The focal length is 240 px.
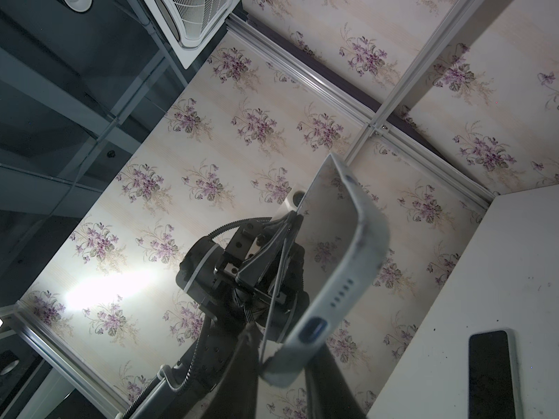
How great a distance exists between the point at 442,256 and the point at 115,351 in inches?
38.34

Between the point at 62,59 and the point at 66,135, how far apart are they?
2.018 ft

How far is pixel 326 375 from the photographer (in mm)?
69

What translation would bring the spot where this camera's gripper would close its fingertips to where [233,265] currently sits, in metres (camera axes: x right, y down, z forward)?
(-0.048, 0.007, 0.159)

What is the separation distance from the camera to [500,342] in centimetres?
40.1

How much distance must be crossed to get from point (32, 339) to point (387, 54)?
1177 mm

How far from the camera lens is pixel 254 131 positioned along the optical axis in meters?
0.744

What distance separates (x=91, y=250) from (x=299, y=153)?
68.3cm

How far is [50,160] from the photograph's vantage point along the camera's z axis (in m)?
2.200

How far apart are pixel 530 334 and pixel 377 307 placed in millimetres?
334

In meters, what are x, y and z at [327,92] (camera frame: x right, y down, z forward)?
(0.148, -0.341, 0.727)

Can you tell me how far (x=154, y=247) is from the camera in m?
0.705

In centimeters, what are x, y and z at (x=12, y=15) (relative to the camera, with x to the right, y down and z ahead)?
(-191.2, -130.4, 168.6)

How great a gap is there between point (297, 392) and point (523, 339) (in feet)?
1.710

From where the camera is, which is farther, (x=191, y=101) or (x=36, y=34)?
(x=36, y=34)

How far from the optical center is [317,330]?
0.072 meters

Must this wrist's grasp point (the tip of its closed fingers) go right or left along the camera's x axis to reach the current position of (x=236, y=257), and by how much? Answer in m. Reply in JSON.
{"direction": "left", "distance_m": 0.045}

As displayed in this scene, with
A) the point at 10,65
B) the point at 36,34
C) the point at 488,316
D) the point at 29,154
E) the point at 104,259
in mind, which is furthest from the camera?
the point at 29,154

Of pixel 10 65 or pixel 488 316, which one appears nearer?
pixel 488 316

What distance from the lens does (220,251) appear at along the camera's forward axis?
0.325m

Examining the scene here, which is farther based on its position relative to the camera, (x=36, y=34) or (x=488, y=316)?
(x=36, y=34)

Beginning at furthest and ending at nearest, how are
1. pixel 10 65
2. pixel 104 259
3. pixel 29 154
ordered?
pixel 29 154 → pixel 10 65 → pixel 104 259

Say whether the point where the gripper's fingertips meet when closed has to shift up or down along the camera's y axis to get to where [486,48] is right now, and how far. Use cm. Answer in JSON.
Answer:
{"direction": "up", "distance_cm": 33.5}

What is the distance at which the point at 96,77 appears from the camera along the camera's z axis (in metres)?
2.283

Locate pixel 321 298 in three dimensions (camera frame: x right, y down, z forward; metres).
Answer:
(0.013, 0.025, 0.070)

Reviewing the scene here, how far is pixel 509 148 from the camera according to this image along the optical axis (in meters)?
0.543

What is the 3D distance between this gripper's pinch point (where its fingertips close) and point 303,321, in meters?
0.030
